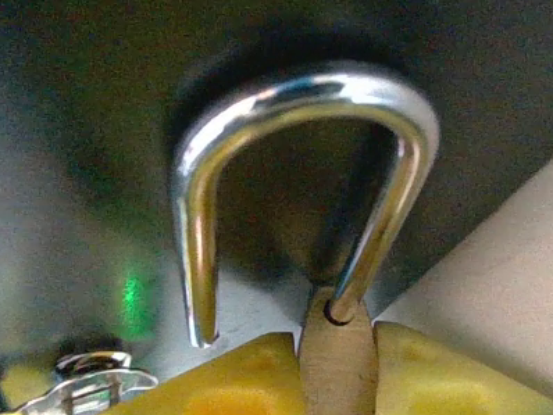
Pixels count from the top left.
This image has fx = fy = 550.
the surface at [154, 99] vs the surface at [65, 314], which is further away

The surface at [65, 314]

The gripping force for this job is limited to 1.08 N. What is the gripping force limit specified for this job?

1.08 N

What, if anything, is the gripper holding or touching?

The gripper is holding a padlock with its shackle open.

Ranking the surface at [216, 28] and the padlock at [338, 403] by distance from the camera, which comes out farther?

The padlock at [338, 403]

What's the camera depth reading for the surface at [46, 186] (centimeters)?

6.3 centimeters

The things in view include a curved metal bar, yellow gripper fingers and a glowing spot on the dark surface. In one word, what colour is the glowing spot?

Green

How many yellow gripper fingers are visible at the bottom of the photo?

Two yellow gripper fingers are visible.

